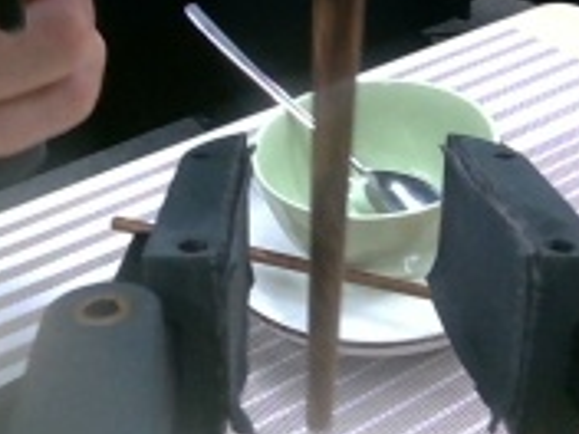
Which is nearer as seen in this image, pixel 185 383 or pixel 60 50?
pixel 185 383

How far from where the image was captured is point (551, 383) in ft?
0.27

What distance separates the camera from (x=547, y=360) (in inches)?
3.21

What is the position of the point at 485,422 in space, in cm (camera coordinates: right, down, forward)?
(8.2, 8.6, 30.9)

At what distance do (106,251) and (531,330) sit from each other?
0.38 m

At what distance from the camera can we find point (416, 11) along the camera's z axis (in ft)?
5.52

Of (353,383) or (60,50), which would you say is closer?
(60,50)

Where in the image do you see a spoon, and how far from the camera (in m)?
(402,192), 0.377 m

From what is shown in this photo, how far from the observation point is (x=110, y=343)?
6.7 centimetres

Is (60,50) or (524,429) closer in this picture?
(524,429)

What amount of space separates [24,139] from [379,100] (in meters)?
0.26

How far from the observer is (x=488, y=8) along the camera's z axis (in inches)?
68.73

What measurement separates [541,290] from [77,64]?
0.12 metres

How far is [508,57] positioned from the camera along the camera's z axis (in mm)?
541

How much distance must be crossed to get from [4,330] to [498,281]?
360mm

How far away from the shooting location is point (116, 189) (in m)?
0.48

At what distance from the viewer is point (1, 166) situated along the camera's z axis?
0.18 metres

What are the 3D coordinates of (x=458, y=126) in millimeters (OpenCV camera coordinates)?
(88, -47, 369)
